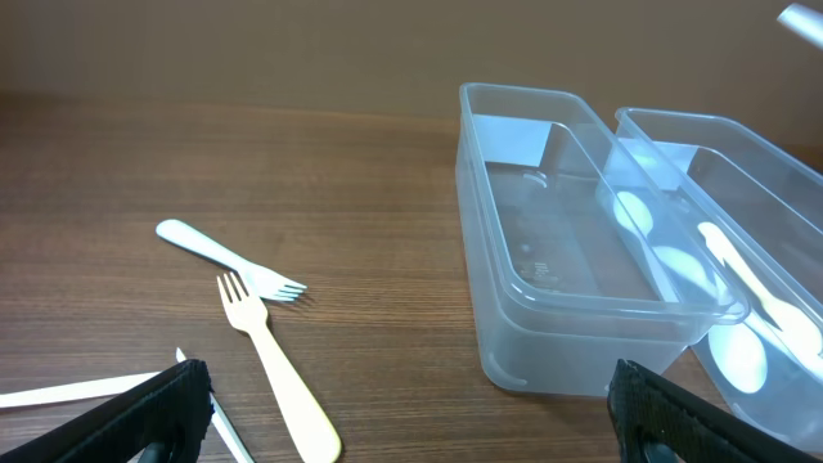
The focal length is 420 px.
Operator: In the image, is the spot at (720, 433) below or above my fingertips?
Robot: Below
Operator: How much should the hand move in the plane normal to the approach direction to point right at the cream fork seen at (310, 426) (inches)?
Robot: 2.3 in left; 5.3 in down
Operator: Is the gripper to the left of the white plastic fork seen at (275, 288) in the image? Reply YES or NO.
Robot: NO
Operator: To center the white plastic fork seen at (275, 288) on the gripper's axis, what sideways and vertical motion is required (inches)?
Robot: 4.1 in left; 4.2 in down
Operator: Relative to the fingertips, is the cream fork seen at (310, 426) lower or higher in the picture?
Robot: Lower
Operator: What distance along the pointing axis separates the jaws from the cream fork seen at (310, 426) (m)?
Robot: About 0.095 m
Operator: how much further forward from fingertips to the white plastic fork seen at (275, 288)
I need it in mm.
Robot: About 197 mm
